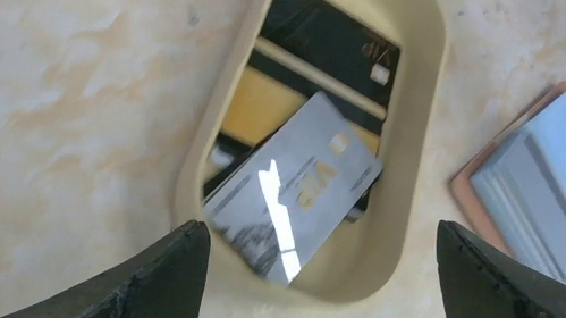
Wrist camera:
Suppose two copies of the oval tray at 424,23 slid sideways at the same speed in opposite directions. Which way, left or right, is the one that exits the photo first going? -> right
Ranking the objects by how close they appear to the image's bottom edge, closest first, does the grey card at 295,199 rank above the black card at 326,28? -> yes
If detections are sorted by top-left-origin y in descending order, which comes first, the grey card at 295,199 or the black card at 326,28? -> the grey card
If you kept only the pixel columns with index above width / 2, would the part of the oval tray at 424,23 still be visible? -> yes
